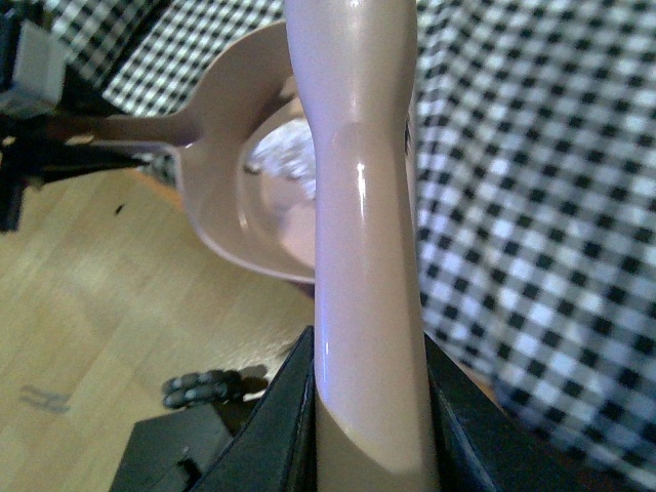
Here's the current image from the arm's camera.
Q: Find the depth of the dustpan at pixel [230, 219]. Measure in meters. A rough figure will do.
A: around 0.31 meters
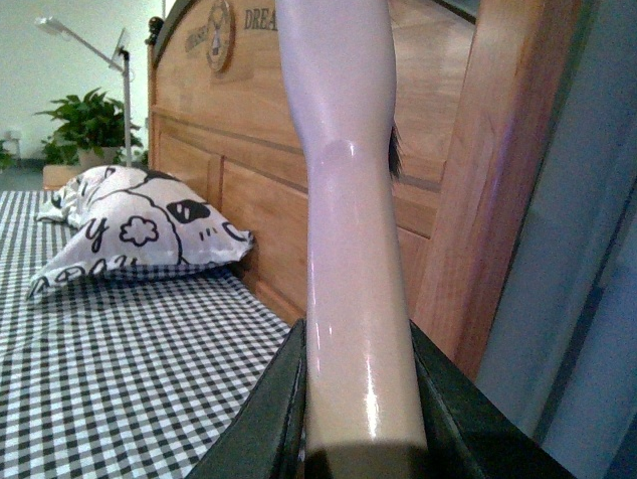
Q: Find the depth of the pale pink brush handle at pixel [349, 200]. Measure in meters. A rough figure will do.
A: around 0.10 meters
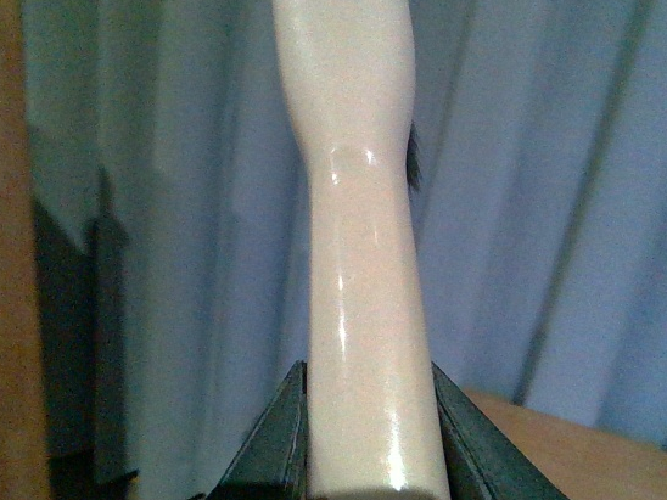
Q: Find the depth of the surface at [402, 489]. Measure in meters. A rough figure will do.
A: around 0.07 meters
